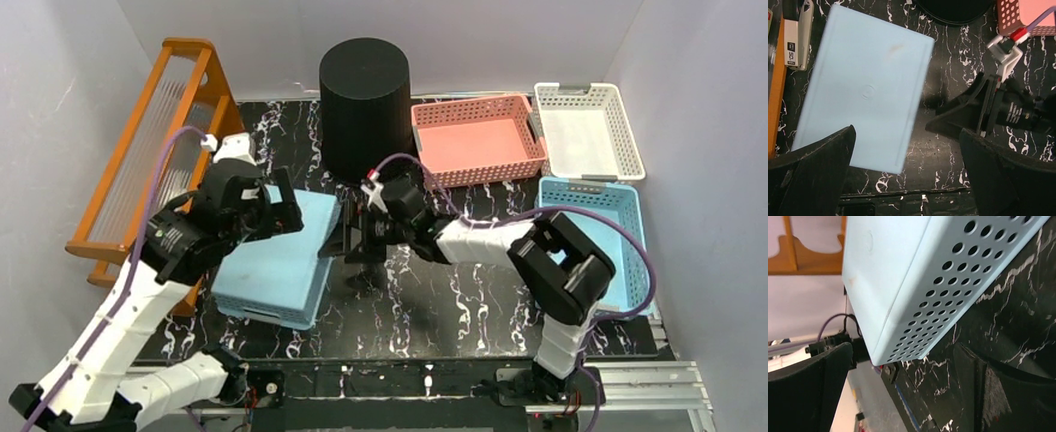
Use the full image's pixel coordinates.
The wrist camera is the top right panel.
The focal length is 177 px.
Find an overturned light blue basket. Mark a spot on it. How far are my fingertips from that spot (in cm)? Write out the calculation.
Where the fingertips would meet: pixel (906, 132), depth ~ 14.9 cm
Overturned light blue basket: pixel (863, 85), depth ~ 30.8 cm
Forward = object depth - fingertip depth = 30.8 - 14.9 = 15.9 cm
Right of the fingertips ~ -7.8 cm
Down from the fingertips ~ -6.0 cm
Straight-line distance = sqrt(forward**2 + right**2 + down**2) = sqrt(15.9**2 + (-7.8)**2 + (-6.0)**2) = 18.7 cm
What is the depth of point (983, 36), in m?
0.450
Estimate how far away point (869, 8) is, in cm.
39.0
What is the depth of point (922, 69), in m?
0.332
